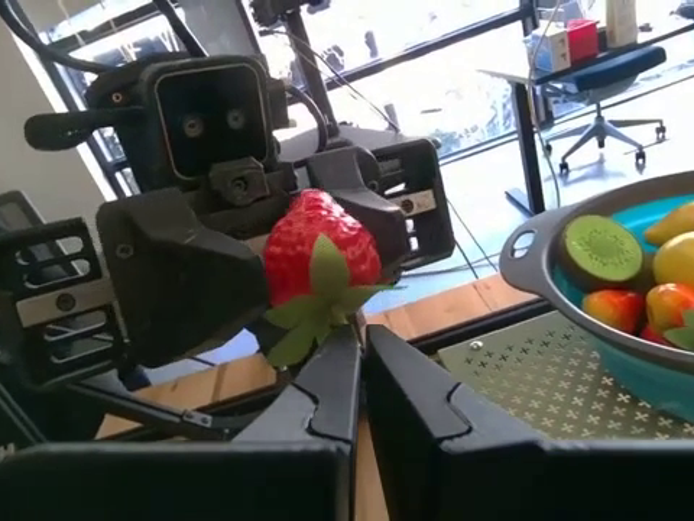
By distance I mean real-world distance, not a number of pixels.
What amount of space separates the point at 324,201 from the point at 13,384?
543mm

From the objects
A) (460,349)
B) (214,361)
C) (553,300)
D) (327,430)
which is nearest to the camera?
(327,430)

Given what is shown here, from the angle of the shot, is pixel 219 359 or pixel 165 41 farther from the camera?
pixel 165 41

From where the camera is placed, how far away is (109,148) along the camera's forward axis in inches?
133.68

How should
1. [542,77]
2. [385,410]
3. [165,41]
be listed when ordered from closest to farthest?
[385,410] → [542,77] → [165,41]

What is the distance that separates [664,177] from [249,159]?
301 mm

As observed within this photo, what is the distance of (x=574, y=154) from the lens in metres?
3.05

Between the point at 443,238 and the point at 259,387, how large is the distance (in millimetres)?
495

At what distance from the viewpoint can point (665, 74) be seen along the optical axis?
3271mm

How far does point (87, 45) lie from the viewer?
298.6 centimetres

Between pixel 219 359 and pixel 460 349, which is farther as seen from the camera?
pixel 219 359

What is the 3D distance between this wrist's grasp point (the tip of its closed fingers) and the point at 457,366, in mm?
268

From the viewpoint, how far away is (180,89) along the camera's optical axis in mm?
185

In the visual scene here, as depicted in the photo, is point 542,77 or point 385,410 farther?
point 542,77

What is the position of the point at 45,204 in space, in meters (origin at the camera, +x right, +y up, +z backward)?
(-2.093, 0.386, -3.125)

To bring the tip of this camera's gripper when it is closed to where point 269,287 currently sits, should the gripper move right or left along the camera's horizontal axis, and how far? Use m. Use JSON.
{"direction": "left", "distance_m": 0.025}

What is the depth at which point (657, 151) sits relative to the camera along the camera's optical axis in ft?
9.02

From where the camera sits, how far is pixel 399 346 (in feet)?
0.30

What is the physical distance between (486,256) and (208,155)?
89.29 inches

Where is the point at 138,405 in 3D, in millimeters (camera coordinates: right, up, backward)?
(-244, -170, -534)

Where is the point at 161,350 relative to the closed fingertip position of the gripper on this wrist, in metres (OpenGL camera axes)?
(-0.066, -0.011, -0.041)

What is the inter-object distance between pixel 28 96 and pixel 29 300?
3.52 m

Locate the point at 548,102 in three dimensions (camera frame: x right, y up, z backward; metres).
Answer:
(1.355, 1.067, -3.224)

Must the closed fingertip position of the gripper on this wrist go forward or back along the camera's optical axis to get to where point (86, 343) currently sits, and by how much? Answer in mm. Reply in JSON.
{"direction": "forward", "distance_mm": 60}

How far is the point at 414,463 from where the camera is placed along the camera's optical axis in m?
0.07

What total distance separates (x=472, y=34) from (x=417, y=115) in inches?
25.35

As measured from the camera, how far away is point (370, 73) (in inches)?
130.99
